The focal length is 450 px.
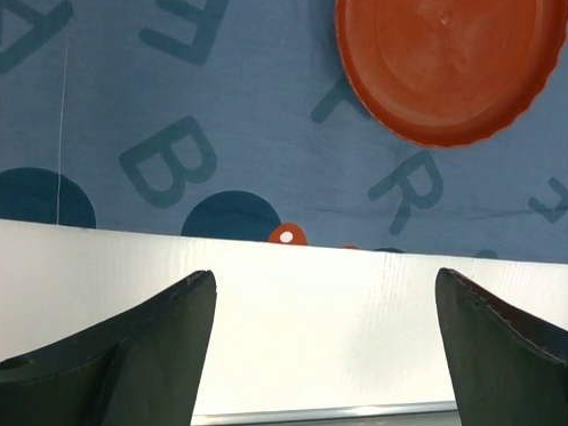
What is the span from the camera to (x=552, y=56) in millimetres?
307

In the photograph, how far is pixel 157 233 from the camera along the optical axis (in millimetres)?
313

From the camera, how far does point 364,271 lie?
0.349 meters

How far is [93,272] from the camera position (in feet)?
1.032

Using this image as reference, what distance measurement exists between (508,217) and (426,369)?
0.499 feet

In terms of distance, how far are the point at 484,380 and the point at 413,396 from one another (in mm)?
330

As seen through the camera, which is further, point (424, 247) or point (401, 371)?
point (401, 371)

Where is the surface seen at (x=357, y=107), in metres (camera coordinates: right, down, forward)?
(0.051, -0.073, 0.310)

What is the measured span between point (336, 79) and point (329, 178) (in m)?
0.069

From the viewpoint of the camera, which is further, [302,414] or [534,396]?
[302,414]

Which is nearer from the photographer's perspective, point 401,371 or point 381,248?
point 381,248

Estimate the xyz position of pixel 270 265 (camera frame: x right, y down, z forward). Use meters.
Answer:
(-0.010, 0.039, 0.335)

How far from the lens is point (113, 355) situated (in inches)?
3.29

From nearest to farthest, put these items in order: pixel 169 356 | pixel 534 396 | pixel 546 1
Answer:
pixel 534 396
pixel 169 356
pixel 546 1

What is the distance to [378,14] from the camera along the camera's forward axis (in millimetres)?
292

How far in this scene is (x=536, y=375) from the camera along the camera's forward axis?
0.074 meters

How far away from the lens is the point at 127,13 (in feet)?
0.900

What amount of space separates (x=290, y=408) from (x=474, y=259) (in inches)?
7.88

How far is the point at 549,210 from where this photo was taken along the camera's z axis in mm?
360

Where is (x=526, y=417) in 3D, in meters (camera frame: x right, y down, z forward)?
(0.045, 0.038, 0.077)

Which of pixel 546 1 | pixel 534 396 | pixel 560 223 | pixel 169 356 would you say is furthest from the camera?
pixel 560 223

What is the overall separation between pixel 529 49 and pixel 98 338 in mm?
344
